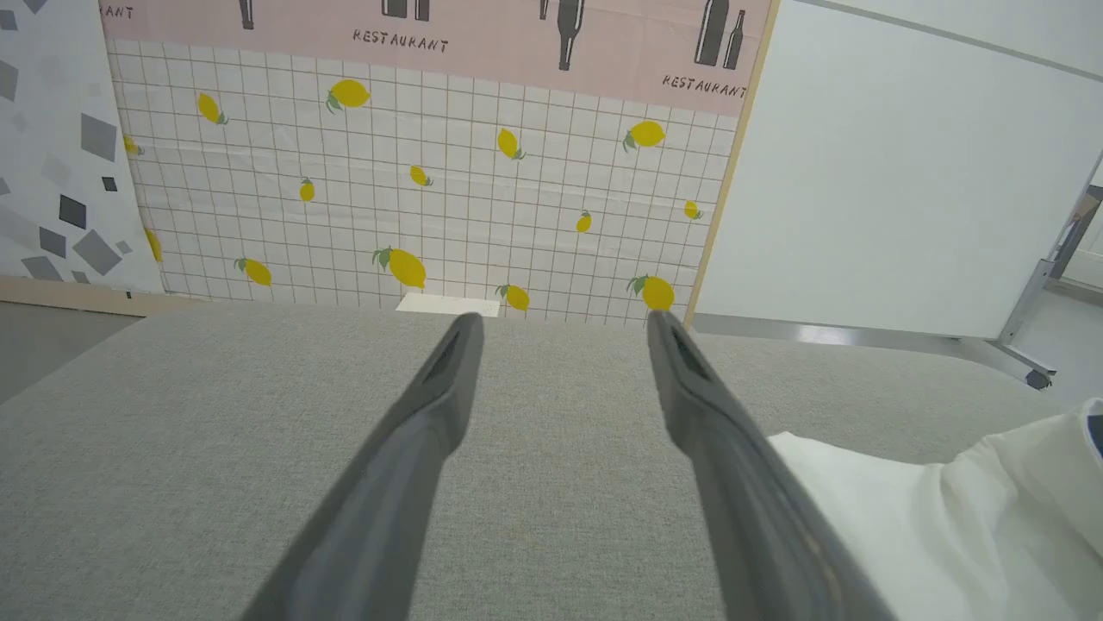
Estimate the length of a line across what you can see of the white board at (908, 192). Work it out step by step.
Actual span ≈ 76.9 cm
Opposite edges: (870, 327), (952, 40)
Span in the image = √((952 - 870)² + (327 - 40)²) = 298 px
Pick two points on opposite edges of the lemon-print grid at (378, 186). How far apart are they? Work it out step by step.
Actual span ≈ 126.5 cm
Opposite edges: (134, 166), (711, 215)
Span in the image = √((711 - 134)² + (215 - 166)²) = 579 px
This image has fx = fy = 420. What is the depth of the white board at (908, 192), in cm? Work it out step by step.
Distance from the camera = focal length · actual span / span in the image = 420 · 76.9 / 298 = 108.4 cm
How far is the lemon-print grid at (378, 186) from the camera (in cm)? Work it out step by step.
Distance from the camera = focal length · actual span / span in the image = 420 · 126.5 / 579 = 91.8 cm
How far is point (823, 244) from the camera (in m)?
1.14
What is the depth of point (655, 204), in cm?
93.3
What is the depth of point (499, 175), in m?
0.90
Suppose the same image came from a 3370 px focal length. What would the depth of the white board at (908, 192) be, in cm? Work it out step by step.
Distance from the camera = focal length · actual span / span in the image = 3370 · 76.9 / 298 = 869.6 cm
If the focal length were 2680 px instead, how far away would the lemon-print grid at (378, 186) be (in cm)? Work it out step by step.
Distance from the camera = focal length · actual span / span in the image = 2680 · 126.5 / 579 = 585.5 cm
